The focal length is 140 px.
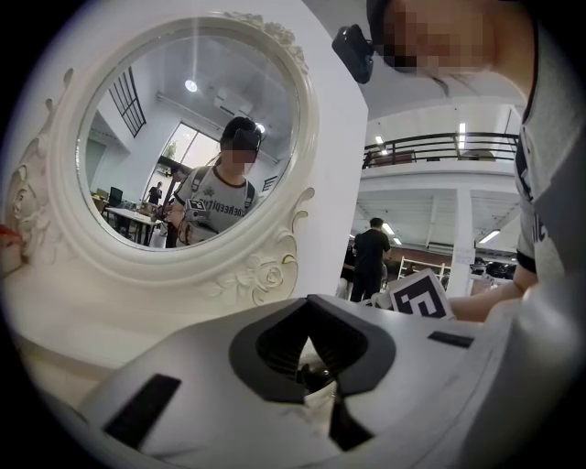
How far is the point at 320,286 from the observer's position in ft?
1.57

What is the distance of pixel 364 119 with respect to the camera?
0.64 meters

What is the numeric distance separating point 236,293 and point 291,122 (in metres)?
0.41

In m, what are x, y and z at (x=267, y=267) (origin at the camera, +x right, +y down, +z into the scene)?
(-0.064, 0.072, 0.270)

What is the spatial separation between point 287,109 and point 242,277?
0.41 meters

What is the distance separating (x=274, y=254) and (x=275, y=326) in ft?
0.73

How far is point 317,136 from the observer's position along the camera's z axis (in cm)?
31.6

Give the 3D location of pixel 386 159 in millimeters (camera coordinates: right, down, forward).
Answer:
(1864, -1533, 2459)

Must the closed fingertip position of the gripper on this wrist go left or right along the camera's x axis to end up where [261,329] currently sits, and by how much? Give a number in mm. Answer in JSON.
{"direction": "left", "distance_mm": 28}

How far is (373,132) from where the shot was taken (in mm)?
2626

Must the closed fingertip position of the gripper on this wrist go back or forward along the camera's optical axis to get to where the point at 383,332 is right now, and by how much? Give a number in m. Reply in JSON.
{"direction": "back", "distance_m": 0.059}

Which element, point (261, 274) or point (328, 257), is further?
point (328, 257)

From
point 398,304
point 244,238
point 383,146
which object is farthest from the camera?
point 383,146

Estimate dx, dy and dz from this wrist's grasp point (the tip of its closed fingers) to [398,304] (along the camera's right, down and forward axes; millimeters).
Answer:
(110, 34, 22)

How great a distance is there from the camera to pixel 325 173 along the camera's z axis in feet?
1.39

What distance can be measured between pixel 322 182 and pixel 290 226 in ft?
0.68

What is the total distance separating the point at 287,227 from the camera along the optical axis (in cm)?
30.2

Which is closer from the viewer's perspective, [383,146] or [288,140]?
[288,140]

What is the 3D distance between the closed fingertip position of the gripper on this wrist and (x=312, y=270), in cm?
34.0

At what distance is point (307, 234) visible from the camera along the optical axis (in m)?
0.40

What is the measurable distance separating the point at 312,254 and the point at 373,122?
373.2cm

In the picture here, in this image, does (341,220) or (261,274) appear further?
(341,220)

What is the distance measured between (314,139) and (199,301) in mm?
431

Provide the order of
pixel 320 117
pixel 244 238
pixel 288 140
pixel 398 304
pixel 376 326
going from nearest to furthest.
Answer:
pixel 376 326, pixel 398 304, pixel 244 238, pixel 288 140, pixel 320 117

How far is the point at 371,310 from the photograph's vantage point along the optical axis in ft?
0.26

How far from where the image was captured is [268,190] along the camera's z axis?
0.865 ft

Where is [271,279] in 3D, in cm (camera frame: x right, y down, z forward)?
(-5.6, 9.8, 26.6)
